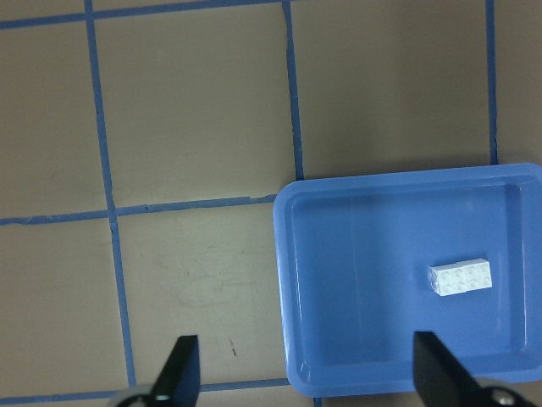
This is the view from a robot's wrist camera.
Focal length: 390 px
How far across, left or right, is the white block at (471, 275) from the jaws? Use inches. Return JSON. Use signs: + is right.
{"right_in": 8.8}
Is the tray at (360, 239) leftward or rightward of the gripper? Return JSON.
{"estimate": "right"}
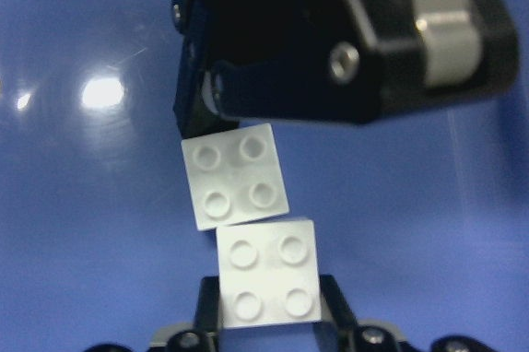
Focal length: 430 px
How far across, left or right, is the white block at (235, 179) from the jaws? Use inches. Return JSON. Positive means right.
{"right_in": -0.5}
